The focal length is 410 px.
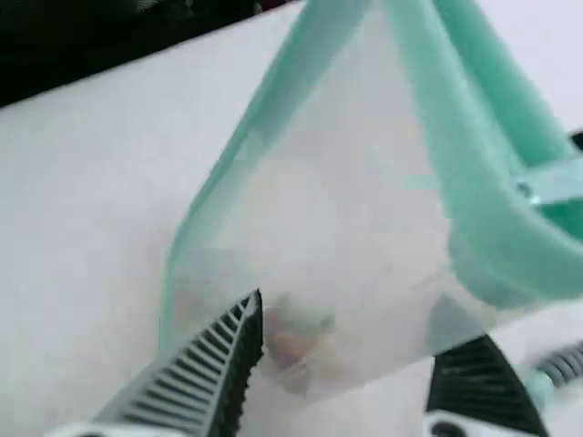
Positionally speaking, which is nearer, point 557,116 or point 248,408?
point 248,408

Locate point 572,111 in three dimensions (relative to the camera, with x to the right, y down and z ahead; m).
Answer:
(0.213, -0.082, 0.312)

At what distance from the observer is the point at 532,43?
35.7 centimetres

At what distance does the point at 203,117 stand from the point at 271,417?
22.9 cm

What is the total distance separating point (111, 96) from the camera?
1.161ft

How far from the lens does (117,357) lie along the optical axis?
242mm

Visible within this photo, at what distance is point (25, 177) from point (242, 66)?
19.6 centimetres

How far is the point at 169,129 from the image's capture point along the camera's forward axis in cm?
33.1

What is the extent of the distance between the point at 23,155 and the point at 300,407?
283 mm

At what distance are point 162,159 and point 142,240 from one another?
0.07 m

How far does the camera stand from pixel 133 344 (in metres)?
0.24

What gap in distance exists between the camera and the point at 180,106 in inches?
13.48

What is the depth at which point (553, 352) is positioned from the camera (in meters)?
0.22

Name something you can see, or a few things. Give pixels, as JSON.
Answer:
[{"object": "pouch", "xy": [346, 209]}]

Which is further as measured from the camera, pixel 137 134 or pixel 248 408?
pixel 137 134

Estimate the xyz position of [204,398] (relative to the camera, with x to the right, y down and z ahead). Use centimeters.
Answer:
(-1.8, 3.7, 8.7)

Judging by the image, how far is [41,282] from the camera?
10.60 inches
